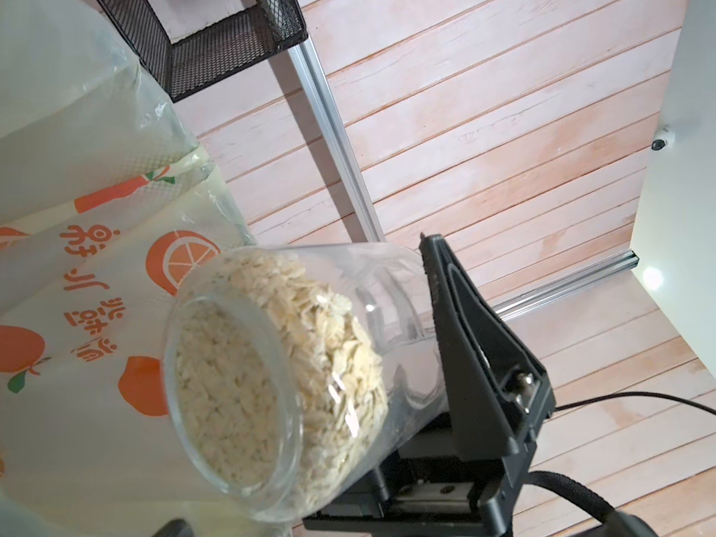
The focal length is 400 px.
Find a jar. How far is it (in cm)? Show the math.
Position in the image: (305, 375)
Opposite edges: (282, 247), (323, 505)
Size in pixels = √((323 - 282)² + (505 - 247)²) = 261 px
Actual size ≈ 7.0 cm
Distance = focal length × actual size / size in pixels = 400 × 7.0 / 261 = 10.7 cm
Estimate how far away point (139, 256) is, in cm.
29.7
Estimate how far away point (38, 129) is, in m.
0.228
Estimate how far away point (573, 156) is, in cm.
74.9
